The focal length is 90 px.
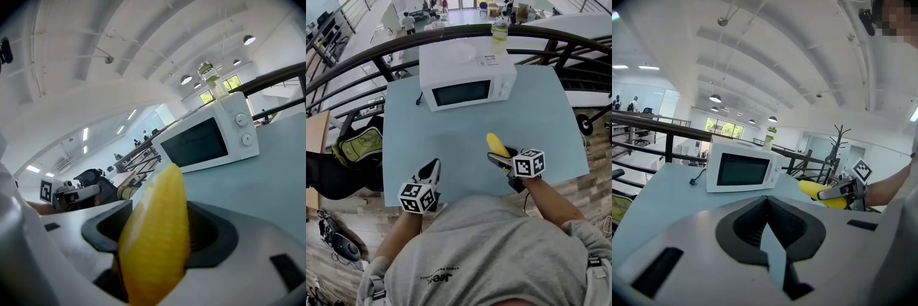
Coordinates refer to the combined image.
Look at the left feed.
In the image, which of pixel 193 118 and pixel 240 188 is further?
pixel 193 118

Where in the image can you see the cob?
(156, 239)

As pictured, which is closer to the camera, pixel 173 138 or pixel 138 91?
pixel 173 138

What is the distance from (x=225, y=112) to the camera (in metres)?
0.218

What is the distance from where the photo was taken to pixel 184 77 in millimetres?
2766

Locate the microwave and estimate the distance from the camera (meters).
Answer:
(207, 140), 0.311 meters

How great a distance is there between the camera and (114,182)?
155.0 cm

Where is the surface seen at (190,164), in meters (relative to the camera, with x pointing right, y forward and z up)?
(0.179, 0.411, -0.056)

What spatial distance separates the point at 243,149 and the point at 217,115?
0.156m

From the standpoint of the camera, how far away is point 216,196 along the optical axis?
23.3cm

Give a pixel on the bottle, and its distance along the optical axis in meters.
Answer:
(218, 84), 0.268 meters

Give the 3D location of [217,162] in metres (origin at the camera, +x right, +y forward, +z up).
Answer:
(0.269, 0.326, -0.040)

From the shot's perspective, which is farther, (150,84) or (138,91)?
(150,84)

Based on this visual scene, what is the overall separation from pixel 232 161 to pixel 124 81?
13.275 ft

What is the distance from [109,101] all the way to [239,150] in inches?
118.36

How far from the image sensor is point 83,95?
185.4 centimetres

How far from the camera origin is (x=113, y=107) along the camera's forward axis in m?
2.398

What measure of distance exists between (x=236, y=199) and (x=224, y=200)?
38 millimetres

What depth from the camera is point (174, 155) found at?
0.435 metres

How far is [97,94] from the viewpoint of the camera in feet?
6.968
